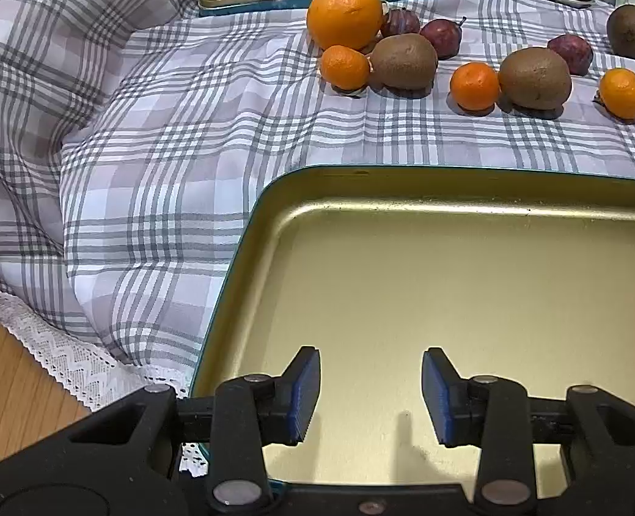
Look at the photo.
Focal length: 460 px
Q1. what is distance between the spot at pixel <3, 386> and the checked blanket @ <187, 147>
(Unit: inches) Leave out the unit.
A1. 42.8

Q2. Does the spot at pixel <113, 351> or the checked blanket @ <187, 147> sit farther from the camera?
A2. checked blanket @ <187, 147>

Q3. the spot at pixel <469, 457> further than 10 inches from cam
A3. nope

Q4. Given the gold tray @ <469, 282> and the spot at pixel <3, 386>, return the one closer to the camera.
A4. gold tray @ <469, 282>

Q5. How far does the spot at pixel <544, 84> lie from the point of view of this shot (inches)? Leave out the unit.
A5. 11.7

Q6. How far does the camera sit from the spot at pixel <117, 291> (inches)? Leave out the unit.
A6. 12.4

Q7. From where this photo was taken, how far away is the spot at pixel <544, 180> (inches)? Leave out the unit.
A7. 10.9

Q8. Please tell me the depth of the spot at pixel <429, 116> as seen from the camera. (Unit: inches) Leave out the unit.
A8. 13.3

